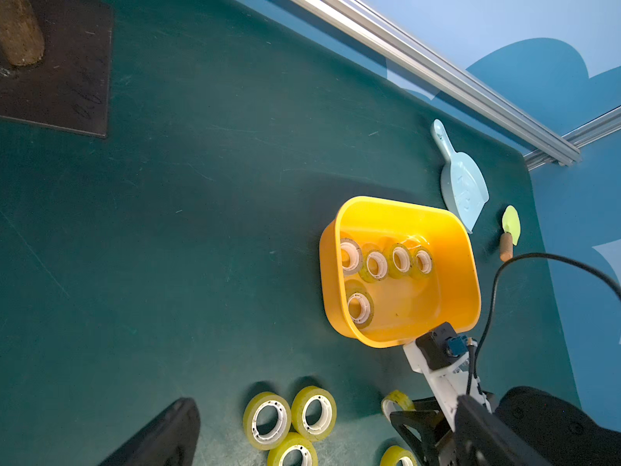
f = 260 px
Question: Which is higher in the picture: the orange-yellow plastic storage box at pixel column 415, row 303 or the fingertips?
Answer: The orange-yellow plastic storage box at pixel column 415, row 303

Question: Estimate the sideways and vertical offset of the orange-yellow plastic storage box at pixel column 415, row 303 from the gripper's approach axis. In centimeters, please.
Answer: Right: 13.3 centimetres, down: 16.2 centimetres

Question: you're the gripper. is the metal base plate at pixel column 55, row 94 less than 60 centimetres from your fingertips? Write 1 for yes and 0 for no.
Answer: 1

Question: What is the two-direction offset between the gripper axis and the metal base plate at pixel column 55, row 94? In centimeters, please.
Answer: Left: 24.5 centimetres, up: 9.7 centimetres

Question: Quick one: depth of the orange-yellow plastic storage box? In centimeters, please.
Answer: Around 39.5 centimetres

